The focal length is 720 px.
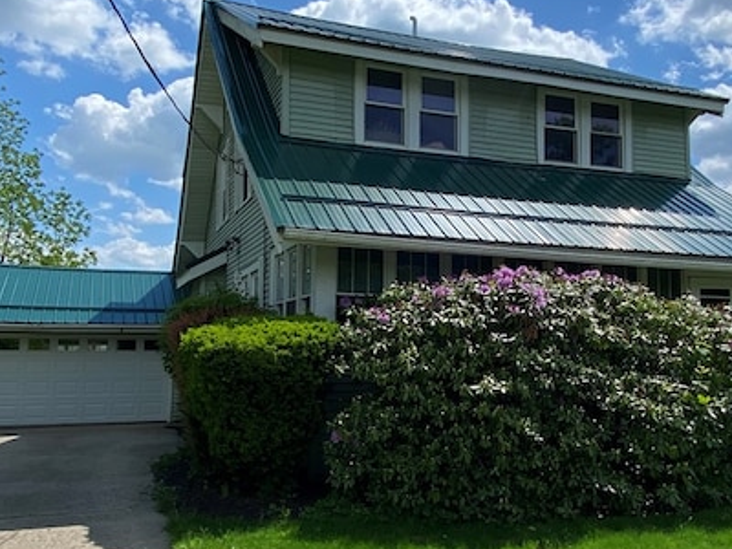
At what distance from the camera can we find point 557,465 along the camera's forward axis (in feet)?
22.1

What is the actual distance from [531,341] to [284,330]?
2.57 metres

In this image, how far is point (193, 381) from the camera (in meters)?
7.67

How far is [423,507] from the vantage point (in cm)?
668

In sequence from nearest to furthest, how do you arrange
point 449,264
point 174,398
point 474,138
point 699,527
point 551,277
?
point 699,527 < point 551,277 < point 449,264 < point 474,138 < point 174,398

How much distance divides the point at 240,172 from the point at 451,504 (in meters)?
8.56

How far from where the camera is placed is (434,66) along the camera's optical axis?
1155 cm

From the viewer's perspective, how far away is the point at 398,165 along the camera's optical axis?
11.2 m

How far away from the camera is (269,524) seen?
674cm

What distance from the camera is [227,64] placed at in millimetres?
12669

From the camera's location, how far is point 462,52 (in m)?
13.5

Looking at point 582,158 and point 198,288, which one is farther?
point 198,288

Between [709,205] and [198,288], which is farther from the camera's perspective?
[198,288]

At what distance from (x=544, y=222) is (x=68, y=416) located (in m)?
11.4

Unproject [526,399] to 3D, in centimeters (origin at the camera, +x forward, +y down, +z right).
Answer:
(691, 122, 156)

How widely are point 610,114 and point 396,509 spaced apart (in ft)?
30.0

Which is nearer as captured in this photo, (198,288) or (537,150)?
(537,150)

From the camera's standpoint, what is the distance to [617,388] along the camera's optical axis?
707 centimetres

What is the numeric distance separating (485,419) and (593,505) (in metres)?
1.36

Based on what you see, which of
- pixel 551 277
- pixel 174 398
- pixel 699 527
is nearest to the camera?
pixel 699 527

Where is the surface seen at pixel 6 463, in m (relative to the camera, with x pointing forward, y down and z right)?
(10.63, 2.76, -5.23)

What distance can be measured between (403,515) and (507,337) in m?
2.02

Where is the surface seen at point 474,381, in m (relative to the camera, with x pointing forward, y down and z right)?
(7.04, 1.06, 1.08)
